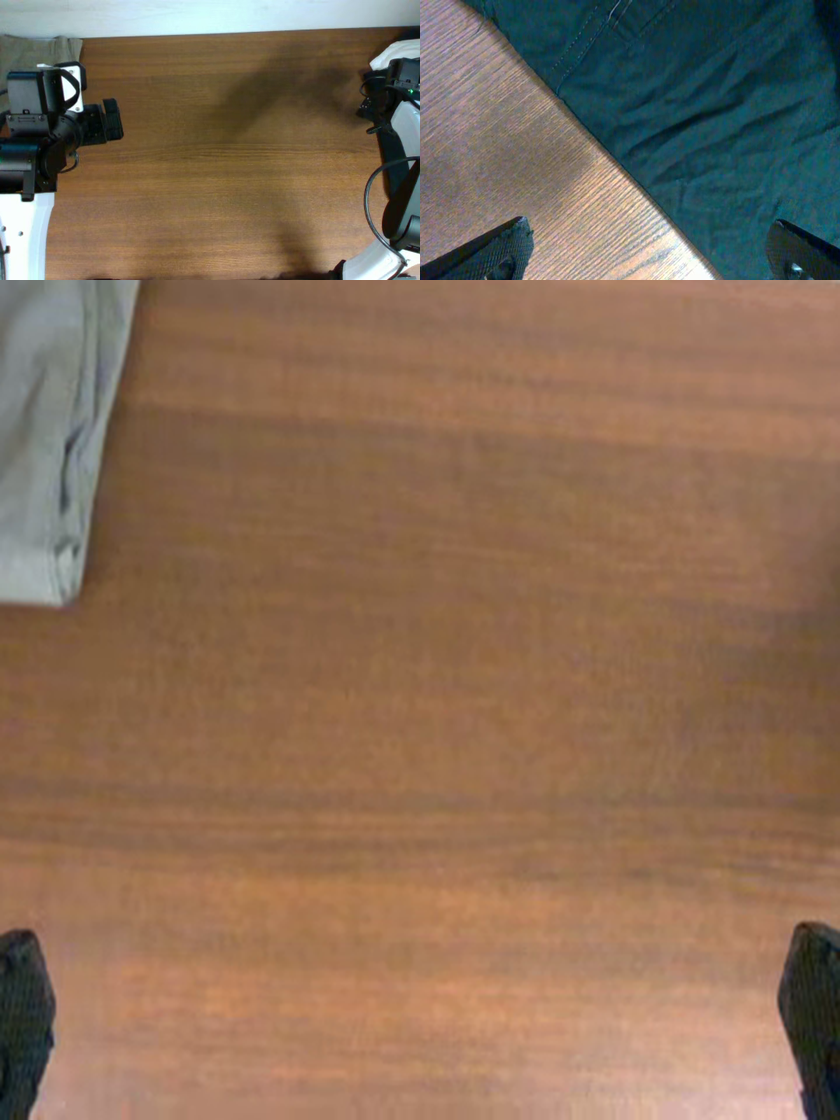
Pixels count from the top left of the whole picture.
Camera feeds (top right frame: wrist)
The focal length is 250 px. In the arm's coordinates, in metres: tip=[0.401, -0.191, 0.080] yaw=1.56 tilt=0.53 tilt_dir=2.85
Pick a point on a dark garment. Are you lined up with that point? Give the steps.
Dark garment: at (751, 116)
Going straight down, the gripper lands at: (629, 196)
Gap right in the image ≈ 0.099 m
Gap up in the image ≈ 0.061 m
Image right, in the arm's axes = (cos(yaw), sin(yaw)) = (cos(1.56), sin(1.56)) = (0.011, 1.000)
Image up, in the arm's axes = (-sin(yaw), cos(yaw)) = (-1.000, 0.011)
Move = gap right × image right + gap up × image up = 0.099 × (0.011, 1.000) + 0.061 × (-1.000, 0.011) = (-0.060, 0.100) m
New position = tip + move = (0.401, -0.191) + (-0.060, 0.100) = (0.341, -0.091) m
Length of the move = √((-0.060)² + 0.100²) = 0.117 m
Lined up (within 0.02 m)? 0.117 ≥ 0.02, so no
